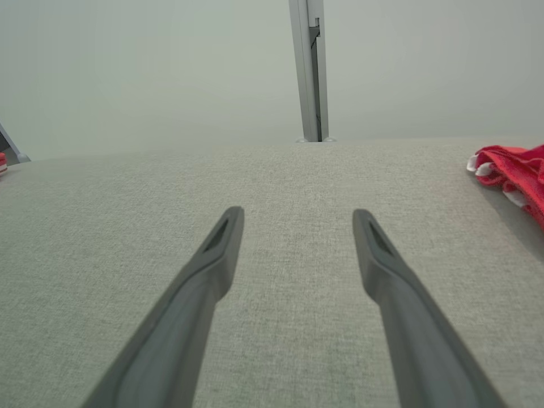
1. What depth would a depth sensor at the camera report for the surface at (x=433, y=233)? A rough figure will do.
21 centimeters
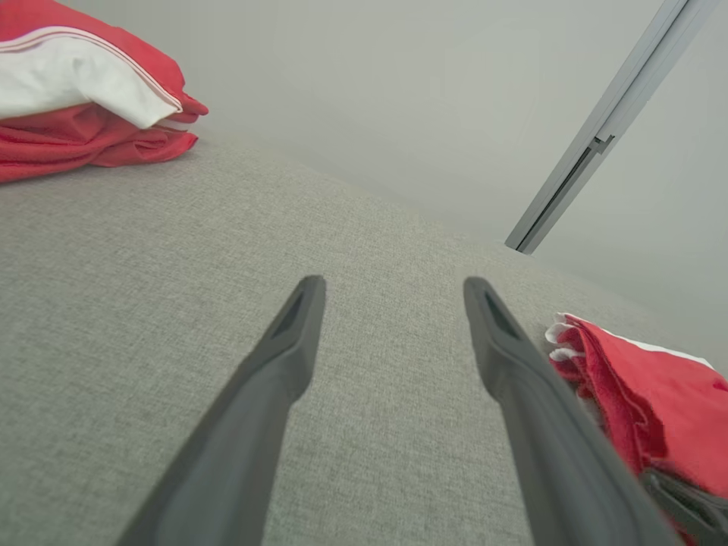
2. What depth would a depth sensor at the camera report for the surface at (x=725, y=33)? A rough figure will do.
46 centimeters
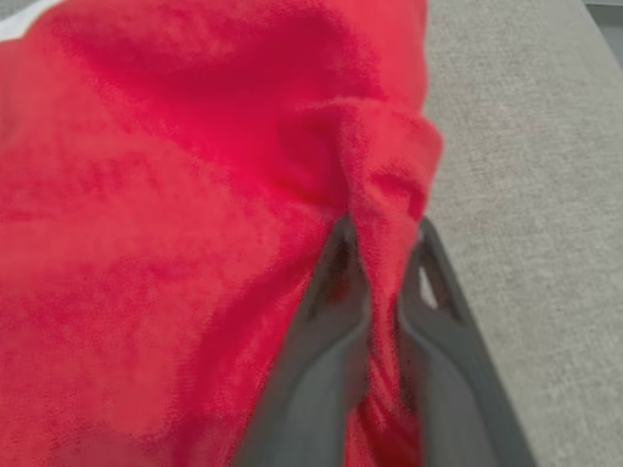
3. What depth would a depth sensor at the camera report for the surface at (x=456, y=191)? A rough figure will do.
17 centimeters
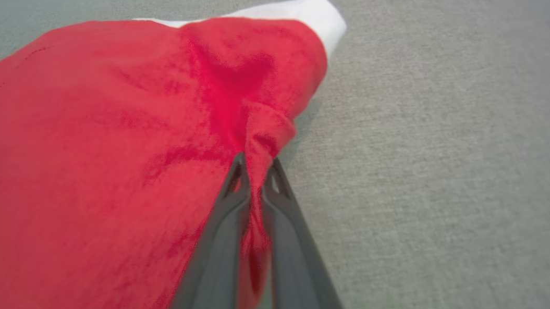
4. What depth would a depth sensor at the camera report for the surface at (x=459, y=197)? A rough figure will do.
12 centimeters
